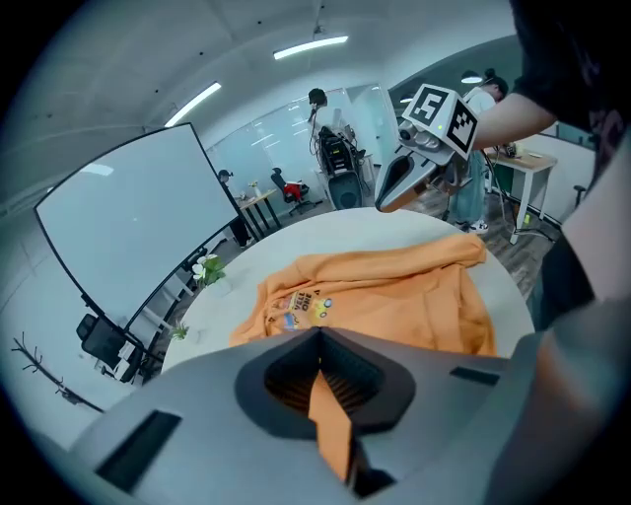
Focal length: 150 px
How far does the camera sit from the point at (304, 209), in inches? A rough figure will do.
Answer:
About 139in.
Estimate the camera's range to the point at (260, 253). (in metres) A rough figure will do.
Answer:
About 0.63m.
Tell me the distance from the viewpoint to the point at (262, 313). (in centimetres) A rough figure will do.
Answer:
About 32cm.
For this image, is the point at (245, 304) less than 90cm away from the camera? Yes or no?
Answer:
Yes.
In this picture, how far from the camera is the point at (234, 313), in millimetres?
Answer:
About 386mm.
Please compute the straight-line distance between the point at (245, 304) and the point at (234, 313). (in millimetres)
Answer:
About 45mm.
